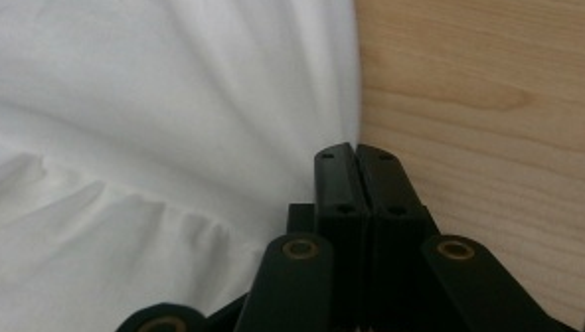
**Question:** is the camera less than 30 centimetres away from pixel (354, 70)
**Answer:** yes

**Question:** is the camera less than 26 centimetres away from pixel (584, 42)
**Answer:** yes

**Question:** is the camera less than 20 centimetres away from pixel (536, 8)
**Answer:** yes

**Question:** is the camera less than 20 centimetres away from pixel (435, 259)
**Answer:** yes

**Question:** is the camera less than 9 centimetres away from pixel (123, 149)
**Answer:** no

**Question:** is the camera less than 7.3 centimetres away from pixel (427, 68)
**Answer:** no

